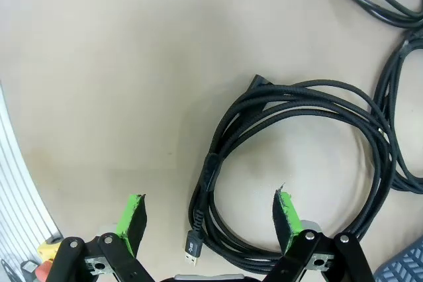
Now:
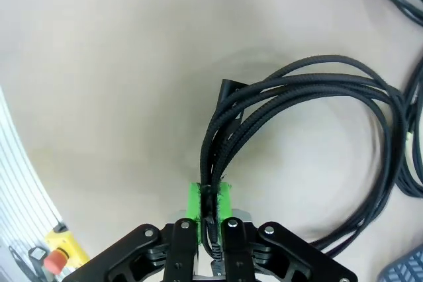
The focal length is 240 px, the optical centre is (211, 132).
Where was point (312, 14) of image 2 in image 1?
[282, 20]
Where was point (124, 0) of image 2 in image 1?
[118, 13]
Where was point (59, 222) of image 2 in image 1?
[52, 234]
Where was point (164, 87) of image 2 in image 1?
[152, 89]
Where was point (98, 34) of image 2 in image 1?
[95, 43]
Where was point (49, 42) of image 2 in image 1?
[51, 50]
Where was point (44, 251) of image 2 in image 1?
[36, 265]
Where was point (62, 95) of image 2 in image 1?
[60, 98]
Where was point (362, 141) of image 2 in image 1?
[338, 135]
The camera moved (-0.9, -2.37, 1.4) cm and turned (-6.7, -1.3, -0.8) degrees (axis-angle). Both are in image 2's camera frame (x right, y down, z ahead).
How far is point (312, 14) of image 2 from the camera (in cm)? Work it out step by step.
Match in image 1: (282, 20)
Lens distortion: too large to triangulate
Depth ≈ 14.1 cm
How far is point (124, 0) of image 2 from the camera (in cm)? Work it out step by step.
Match in image 1: (118, 13)
Lens distortion: too large to triangulate
Depth ≈ 14.7 cm
